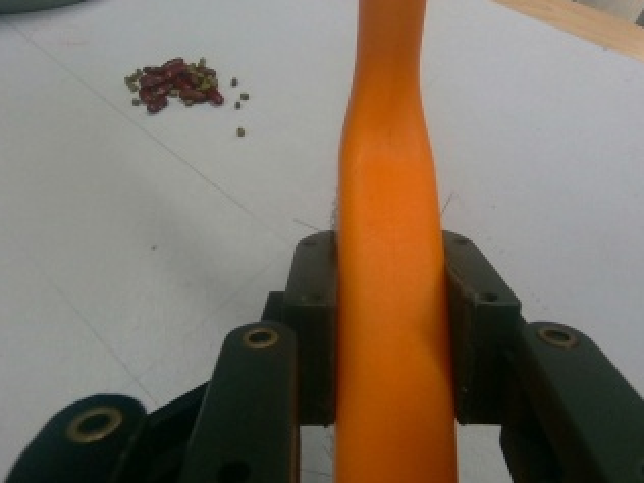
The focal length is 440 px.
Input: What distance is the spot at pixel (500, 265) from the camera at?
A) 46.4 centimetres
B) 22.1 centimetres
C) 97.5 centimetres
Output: B) 22.1 centimetres
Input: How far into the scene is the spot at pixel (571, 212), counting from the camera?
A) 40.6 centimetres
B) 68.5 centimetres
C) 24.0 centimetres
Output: C) 24.0 centimetres
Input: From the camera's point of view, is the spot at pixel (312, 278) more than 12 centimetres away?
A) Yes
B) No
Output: B) No
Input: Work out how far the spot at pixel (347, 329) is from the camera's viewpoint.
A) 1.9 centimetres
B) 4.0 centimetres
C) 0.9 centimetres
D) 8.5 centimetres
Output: D) 8.5 centimetres
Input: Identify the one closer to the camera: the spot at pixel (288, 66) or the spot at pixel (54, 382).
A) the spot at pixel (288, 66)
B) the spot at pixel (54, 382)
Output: B) the spot at pixel (54, 382)
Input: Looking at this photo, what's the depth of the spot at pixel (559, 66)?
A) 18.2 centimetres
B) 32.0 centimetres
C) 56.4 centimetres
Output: B) 32.0 centimetres
